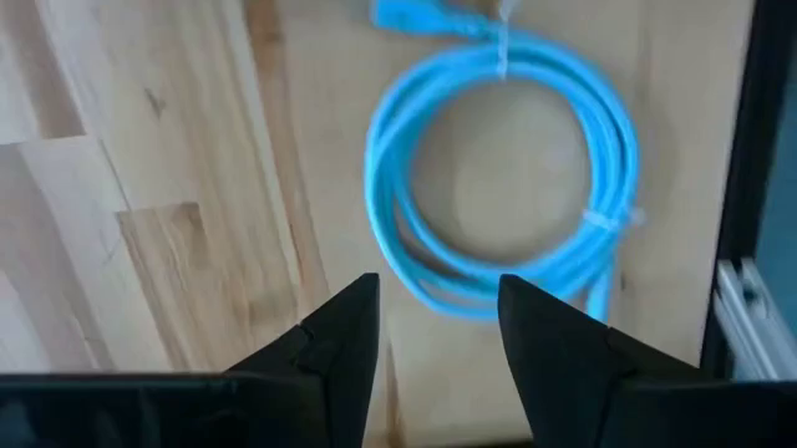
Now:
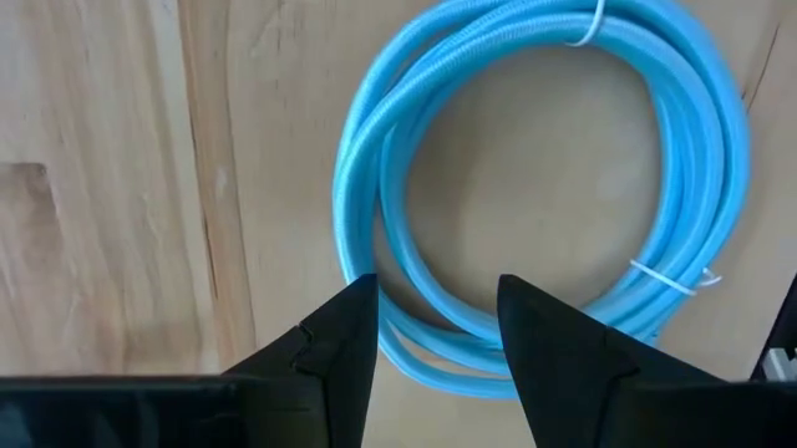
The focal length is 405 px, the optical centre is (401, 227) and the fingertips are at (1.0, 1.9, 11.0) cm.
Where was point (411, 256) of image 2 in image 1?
[423, 229]
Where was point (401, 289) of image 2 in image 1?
[420, 251]
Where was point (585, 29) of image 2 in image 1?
[500, 74]
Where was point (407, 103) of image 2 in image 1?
[400, 133]
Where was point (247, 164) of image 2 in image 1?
[311, 184]
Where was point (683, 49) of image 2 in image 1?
[567, 74]
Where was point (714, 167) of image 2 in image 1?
[612, 150]
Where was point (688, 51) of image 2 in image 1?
[570, 76]
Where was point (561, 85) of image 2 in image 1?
[502, 104]
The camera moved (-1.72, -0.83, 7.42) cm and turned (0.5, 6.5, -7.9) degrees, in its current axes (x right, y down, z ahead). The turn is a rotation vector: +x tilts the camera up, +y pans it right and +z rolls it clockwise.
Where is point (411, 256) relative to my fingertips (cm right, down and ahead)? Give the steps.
Same point in image 1: (423, 229)
Lens distortion: small
With the camera's turn undone = (423, 229) rotated by (-0.5, -6.5, 7.9) degrees = (376, 232)
Shift in x = 376 - 411 = -35 px
Pixels from centre = 376 - 401 = -25 px
Depth = (focal length * move right - pixels from centre * move ahead) / shift = (405 * (-1.72) - (-25) * 7.42) / (-35) = (-696.6 - (-185.5)) / (-35) = -511.1 / (-35) = 14.6 cm
Right of the camera = (x - centre x) * depth / focal length = (411 - 401) * 14.6 / 405 = 0.4 cm
Down from the camera = (y - centre y) * depth / focal length = (256 - 227) * 14.6 / 405 = 1.0 cm
Offset = (right, down, depth) - fingertips = (0.4, 1.0, 14.6) - (1.0, 1.9, 11.0) = (-0.6, -0.9, 3.6) cm
Between the fingers? no
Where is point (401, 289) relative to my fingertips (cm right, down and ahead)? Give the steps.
Same point in image 1: (420, 251)
Lens distortion: small
With the camera's turn undone = (420, 251) rotated by (-0.5, -6.5, 7.9) degrees = (370, 254)
Shift in y = 254 - 289 = -35 px
Pixels from centre = 254 - 227 = 27 px
Depth = (focal length * move down - pixels from centre * move ahead) / shift = (405 * (-0.83) - 27 * 7.42) / (-35) = (-336.15 - 200.34) / (-35) = -536.49 / (-35) = 15.3 cm
Right of the camera = (x - centre x) * depth / focal length = (401 - 401) * 15.3 / 405 = 0.0 cm
Down from the camera = (y - centre y) * depth / focal length = (289 - 227) * 15.3 / 405 = 2.3 cm
Offset = (right, down, depth) - fingertips = (0.0, 2.3, 15.3) - (1.0, 1.9, 11.0) = (-1.0, 0.4, 4.3) cm
Between the fingers? no
